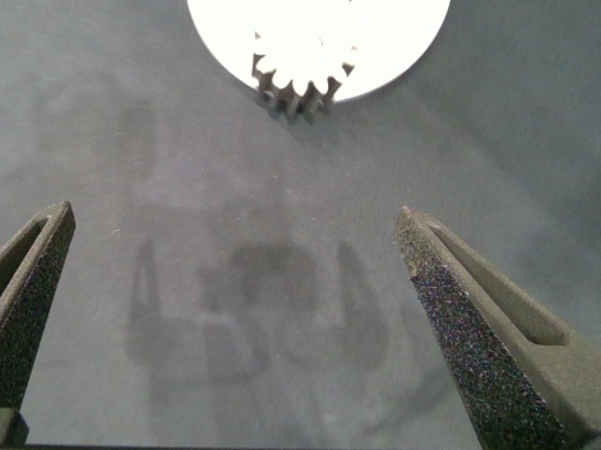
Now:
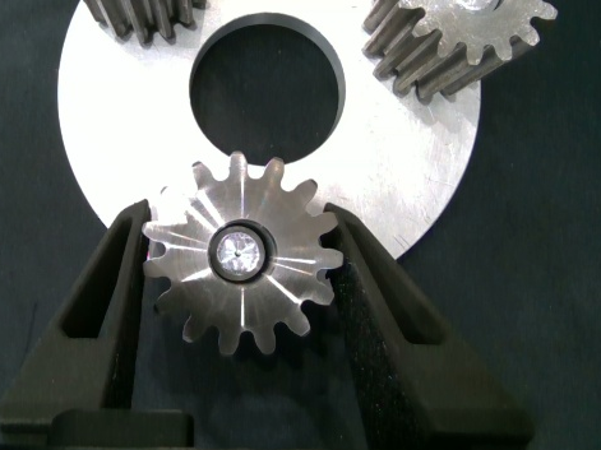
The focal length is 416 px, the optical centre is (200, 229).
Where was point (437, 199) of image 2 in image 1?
[425, 30]
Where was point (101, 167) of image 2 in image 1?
[214, 29]
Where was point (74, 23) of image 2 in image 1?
out of view
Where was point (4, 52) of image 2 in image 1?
out of view
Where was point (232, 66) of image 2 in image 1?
out of view
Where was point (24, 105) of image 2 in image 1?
out of view
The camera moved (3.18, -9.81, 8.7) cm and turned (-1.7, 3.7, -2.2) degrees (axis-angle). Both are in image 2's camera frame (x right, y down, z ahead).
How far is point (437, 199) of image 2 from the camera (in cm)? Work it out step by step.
Same point in image 1: (425, 30)
Lens distortion: small
Without the rotation = (425, 30) rotated by (1.7, -3.7, 2.2) degrees = (402, 30)
Parallax in y = 30 - 199 = -169 px
Pixels from centre = 30 - 229 = -199 px
Depth = (focal length × move down - pixels from centre × move ahead) / parallax = (416 × (-9.81) - (-199) × 8.7) / (-169) = (-4080.96 - (-1731.3)) / (-169) = -2349.66 / (-169) = 13.9 cm
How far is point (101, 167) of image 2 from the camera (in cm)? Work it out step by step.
Same point in image 1: (214, 29)
Lens distortion: small
Without the rotation = (214, 29) rotated by (1.7, -3.7, 2.2) degrees = (195, 14)
Parallax in y = 14 - 167 = -153 px
Pixels from centre = 14 - 229 = -215 px
Depth = (focal length × move down - pixels from centre × move ahead) / parallax = (416 × (-9.81) - (-215) × 8.7) / (-153) = (-4080.96 - (-1870.5)) / (-153) = -2210.46 / (-153) = 14.4 cm
